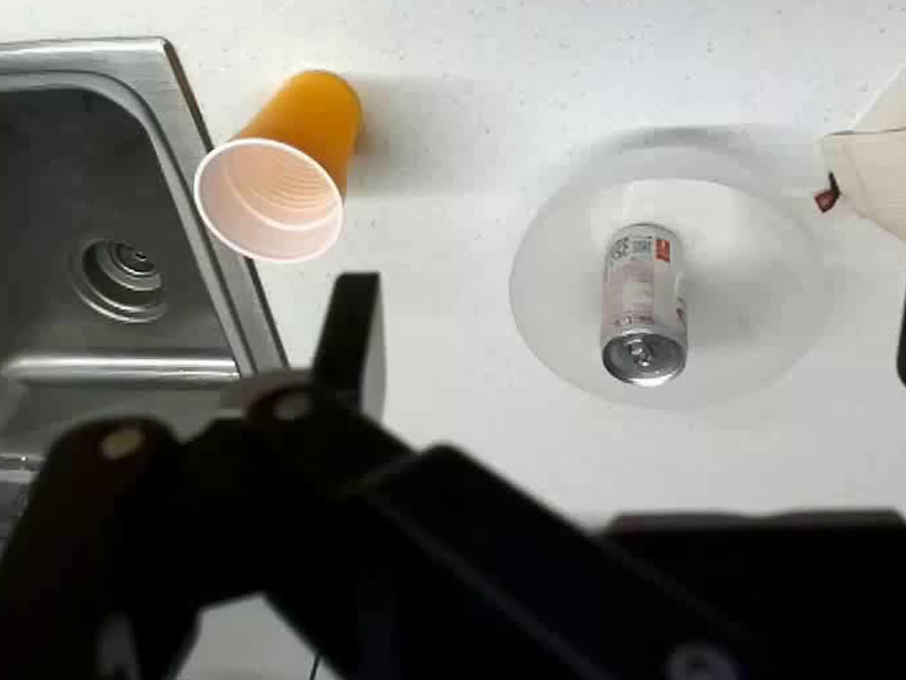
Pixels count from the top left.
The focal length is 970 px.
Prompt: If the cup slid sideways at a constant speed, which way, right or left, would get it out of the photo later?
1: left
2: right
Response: 2

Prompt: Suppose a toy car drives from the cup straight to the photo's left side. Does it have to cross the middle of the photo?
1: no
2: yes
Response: 1

